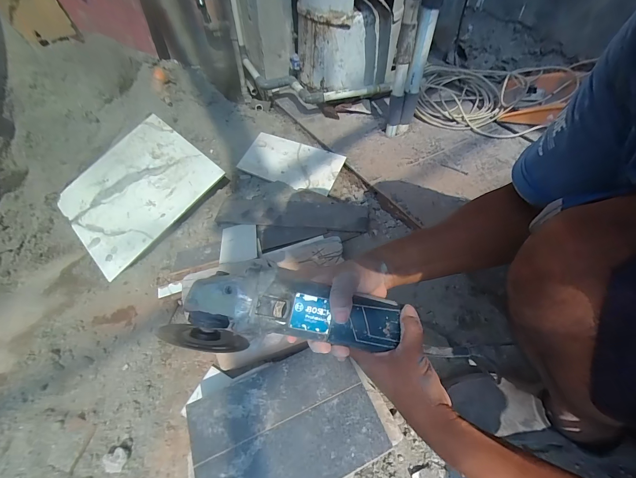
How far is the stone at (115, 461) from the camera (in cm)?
50.9
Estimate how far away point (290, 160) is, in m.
0.869
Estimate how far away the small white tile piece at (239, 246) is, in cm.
73.4
